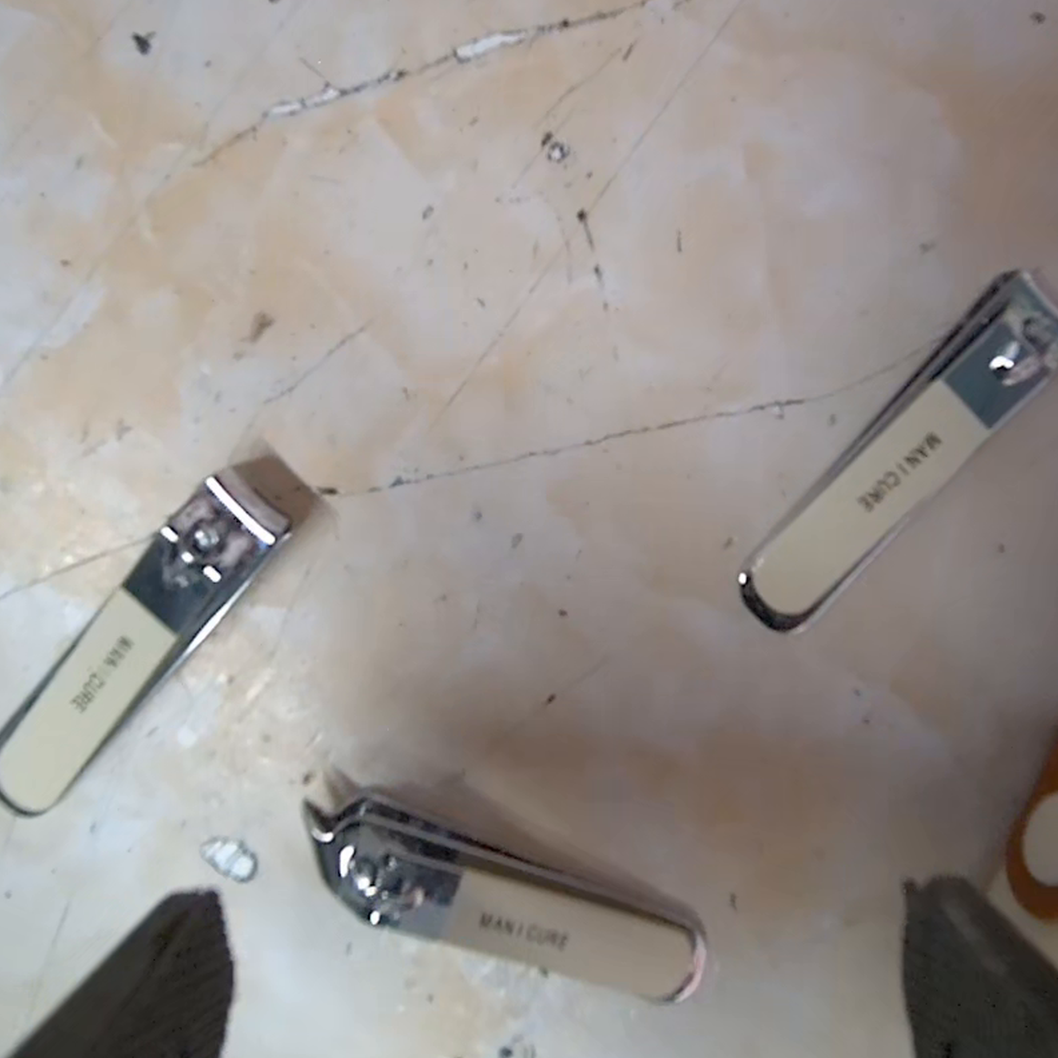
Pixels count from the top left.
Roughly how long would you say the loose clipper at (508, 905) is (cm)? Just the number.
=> 6.2
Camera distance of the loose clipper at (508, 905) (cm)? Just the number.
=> 13.1
